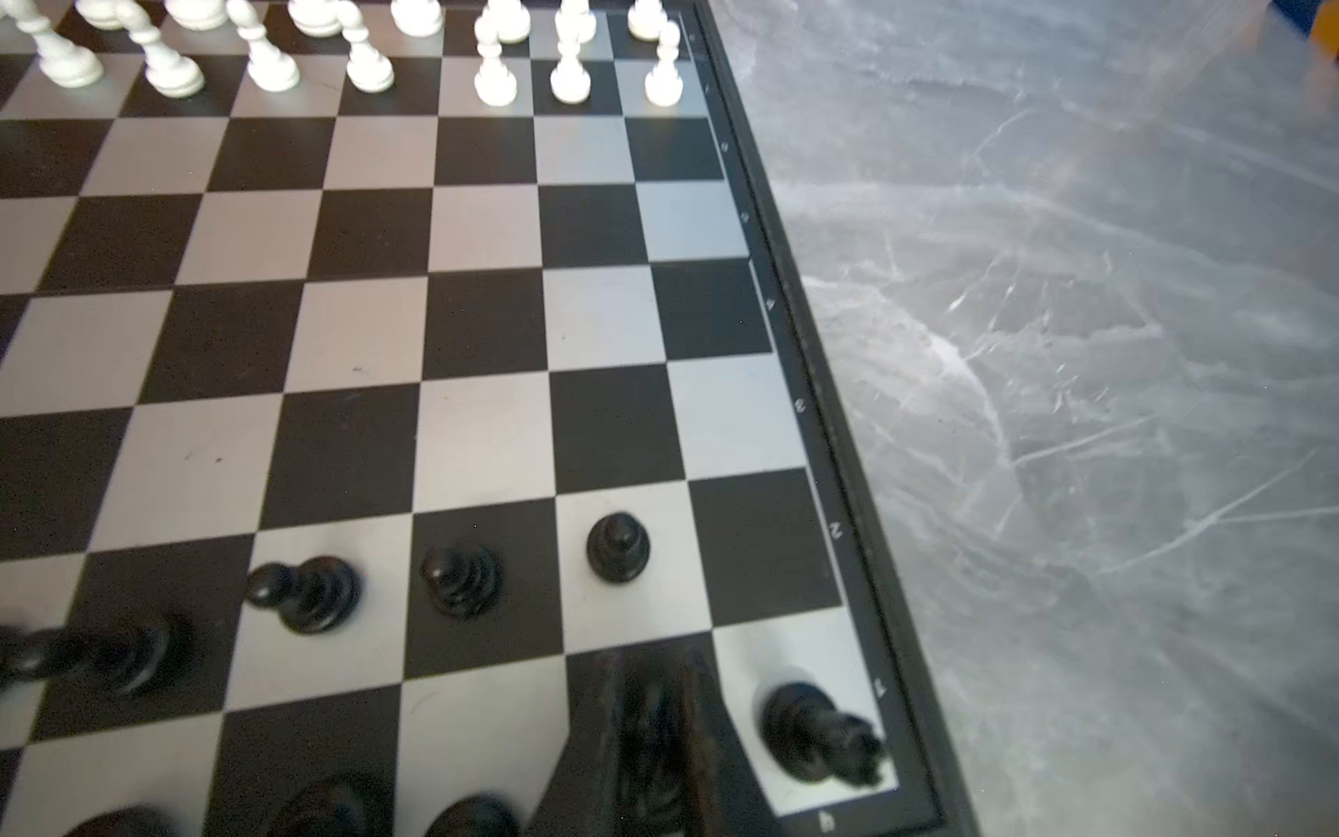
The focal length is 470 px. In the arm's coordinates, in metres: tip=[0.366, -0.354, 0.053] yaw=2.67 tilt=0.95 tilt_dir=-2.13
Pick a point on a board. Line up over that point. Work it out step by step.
Board: at (379, 326)
Spot straight below the gripper: (648, 681)
Offset right in the image ~ -0.079 m
Offset up in the image ~ 0.087 m
Image right, in the arm's axes = (cos(yaw), sin(yaw)) = (cos(2.67), sin(2.67)) = (-0.891, 0.454)
Image up, in the arm's axes = (-sin(yaw), cos(yaw)) = (-0.454, -0.891)
Move = offset right * image right + offset up * image up = -0.079 * (-0.891, 0.454) + 0.087 * (-0.454, -0.891) = (0.031, -0.113) m
Goal = tip + move = (0.366, -0.354) + (0.031, -0.113) = (0.397, -0.467) m
Length of the move = sqrt(0.031**2 + (-0.113)**2) = 0.117 m
Lined up before the move (within 0.02 m)? 0.117 >= 0.02, so no
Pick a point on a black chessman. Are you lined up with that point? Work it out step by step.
Black chessman: at (825, 742)
Spot straight below the gripper: (648, 681)
Offset right in the image ~ 0.033 m
Offset up in the image ~ -0.009 m
Image right, in the arm's axes = (cos(yaw), sin(yaw)) = (cos(2.67), sin(2.67)) = (-0.891, 0.454)
Image up, in the arm's axes = (-sin(yaw), cos(yaw)) = (-0.454, -0.891)
Move = offset right * image right + offset up * image up = 0.033 * (-0.891, 0.454) + (-0.009) * (-0.454, -0.891) = (-0.025, 0.023) m
Goal = tip + move = (0.366, -0.354) + (-0.025, 0.023) = (0.341, -0.331) m
Length of the move = sqrt((-0.025)**2 + 0.023**2) = 0.034 m
Lined up (within 0.02 m)? 0.034 >= 0.02, so no
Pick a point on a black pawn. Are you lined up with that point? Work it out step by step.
Black pawn: at (309, 591)
Spot straight below the gripper: (648, 681)
Offset right in the image ~ -0.071 m
Offset up in the image ~ 0.016 m
Image right, in the arm's axes = (cos(yaw), sin(yaw)) = (cos(2.67), sin(2.67)) = (-0.891, 0.454)
Image up, in the arm's axes = (-sin(yaw), cos(yaw)) = (-0.454, -0.891)
Move = offset right * image right + offset up * image up = -0.071 * (-0.891, 0.454) + 0.016 * (-0.454, -0.891) = (0.056, -0.046) m
Goal = tip + move = (0.366, -0.354) + (0.056, -0.046) = (0.422, -0.400) m
Length of the move = sqrt(0.056**2 + (-0.046)**2) = 0.072 m
Lined up (within 0.02 m)? 0.072 >= 0.02, so no
